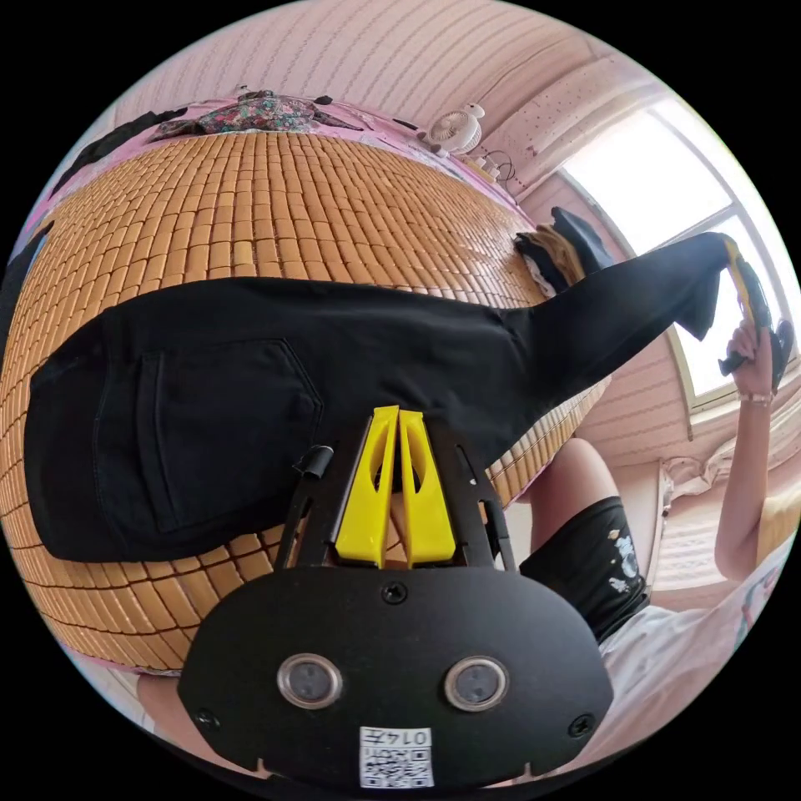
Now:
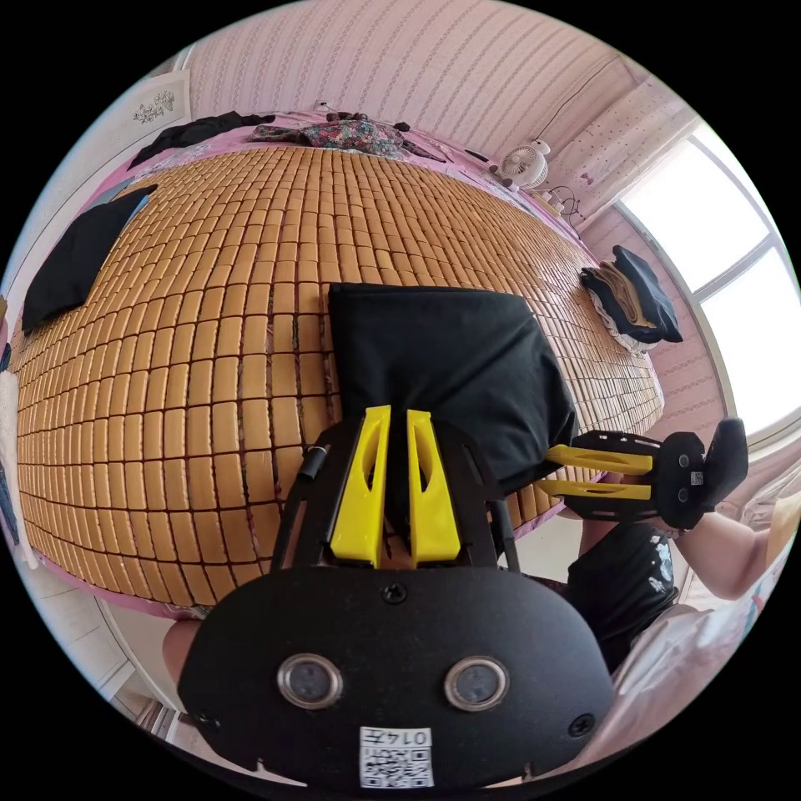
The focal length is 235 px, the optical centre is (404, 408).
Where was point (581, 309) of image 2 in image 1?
[514, 279]
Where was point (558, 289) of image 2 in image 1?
[486, 257]
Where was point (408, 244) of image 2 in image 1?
[279, 225]
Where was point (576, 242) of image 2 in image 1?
[512, 207]
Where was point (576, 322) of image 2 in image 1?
[506, 294]
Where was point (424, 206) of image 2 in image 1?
[318, 176]
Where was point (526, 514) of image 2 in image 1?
hidden
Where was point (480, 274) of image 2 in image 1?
[376, 249]
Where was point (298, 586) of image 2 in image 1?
on the gripper
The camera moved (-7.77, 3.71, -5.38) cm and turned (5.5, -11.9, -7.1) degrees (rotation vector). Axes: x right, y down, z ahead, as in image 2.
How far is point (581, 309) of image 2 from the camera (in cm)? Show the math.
Match in image 1: (514, 279)
Lens distortion: too large to triangulate
Depth ≈ 45.7 cm
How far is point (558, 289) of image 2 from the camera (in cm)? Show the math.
Match in image 1: (486, 257)
Lens distortion: too large to triangulate
Depth ≈ 45.0 cm
